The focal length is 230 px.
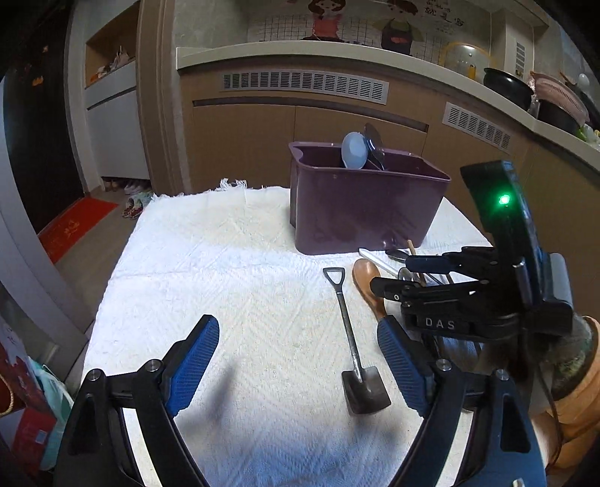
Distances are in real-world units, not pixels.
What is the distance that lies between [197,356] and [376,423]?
13.8 cm

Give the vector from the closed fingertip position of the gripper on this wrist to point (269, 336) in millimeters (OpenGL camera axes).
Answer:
(-25, -34, -54)

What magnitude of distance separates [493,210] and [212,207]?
332 millimetres

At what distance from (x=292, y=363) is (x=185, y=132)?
102.0 centimetres

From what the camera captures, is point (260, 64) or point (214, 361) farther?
point (260, 64)

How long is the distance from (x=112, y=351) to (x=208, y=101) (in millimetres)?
906

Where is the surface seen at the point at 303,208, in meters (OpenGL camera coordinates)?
(0.004, 0.045, -0.225)

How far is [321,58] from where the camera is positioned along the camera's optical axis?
0.525 meters

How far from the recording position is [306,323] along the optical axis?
197mm

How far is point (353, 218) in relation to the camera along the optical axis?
235 mm

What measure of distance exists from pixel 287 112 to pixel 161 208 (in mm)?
580

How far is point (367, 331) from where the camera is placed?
0.194m

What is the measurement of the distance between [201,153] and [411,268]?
0.961 meters

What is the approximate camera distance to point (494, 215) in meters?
0.089

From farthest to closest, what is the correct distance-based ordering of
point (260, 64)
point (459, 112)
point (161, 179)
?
point (161, 179), point (260, 64), point (459, 112)

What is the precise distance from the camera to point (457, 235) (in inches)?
12.67

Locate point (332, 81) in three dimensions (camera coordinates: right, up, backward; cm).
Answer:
(10.5, 54.7, -57.1)

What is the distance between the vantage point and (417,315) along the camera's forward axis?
0.131 metres

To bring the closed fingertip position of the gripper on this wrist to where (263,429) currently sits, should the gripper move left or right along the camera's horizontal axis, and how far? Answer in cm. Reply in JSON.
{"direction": "left", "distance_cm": 2.4}

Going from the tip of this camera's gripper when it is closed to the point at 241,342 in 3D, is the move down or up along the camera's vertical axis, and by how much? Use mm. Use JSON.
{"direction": "down", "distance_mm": 38}

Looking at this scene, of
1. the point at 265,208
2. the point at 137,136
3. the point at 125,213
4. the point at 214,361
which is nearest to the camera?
the point at 214,361

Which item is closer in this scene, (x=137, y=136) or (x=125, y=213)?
(x=137, y=136)

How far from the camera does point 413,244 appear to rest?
0.928 ft

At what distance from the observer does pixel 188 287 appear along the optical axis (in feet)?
0.701

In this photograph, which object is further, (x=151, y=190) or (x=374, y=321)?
(x=151, y=190)

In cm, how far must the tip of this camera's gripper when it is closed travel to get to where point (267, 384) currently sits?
7.1

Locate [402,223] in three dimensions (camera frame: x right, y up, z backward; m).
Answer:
(0.123, 0.038, -0.253)
